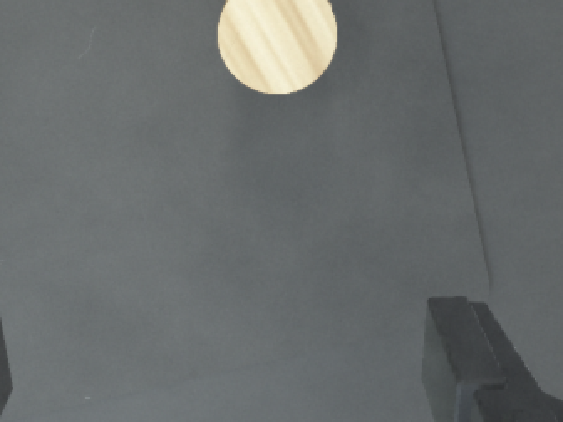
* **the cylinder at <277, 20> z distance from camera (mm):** 206
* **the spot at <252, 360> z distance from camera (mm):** 325
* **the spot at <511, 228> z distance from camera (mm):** 304
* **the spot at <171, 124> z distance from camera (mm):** 284
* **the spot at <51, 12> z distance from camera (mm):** 267
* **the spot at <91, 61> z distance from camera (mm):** 274
